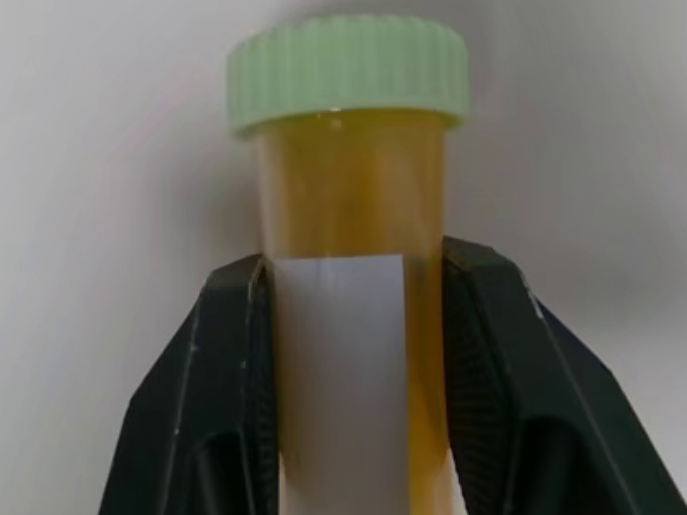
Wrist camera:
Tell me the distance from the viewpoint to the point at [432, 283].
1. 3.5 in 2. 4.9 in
1. 3.5 in

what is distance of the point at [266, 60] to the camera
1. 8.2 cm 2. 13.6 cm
1. 8.2 cm

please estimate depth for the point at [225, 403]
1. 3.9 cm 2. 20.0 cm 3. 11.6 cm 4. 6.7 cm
4. 6.7 cm

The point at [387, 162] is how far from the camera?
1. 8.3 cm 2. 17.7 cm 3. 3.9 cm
1. 8.3 cm

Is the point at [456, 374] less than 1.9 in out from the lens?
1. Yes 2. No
2. No

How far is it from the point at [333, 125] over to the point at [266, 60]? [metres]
0.011 m

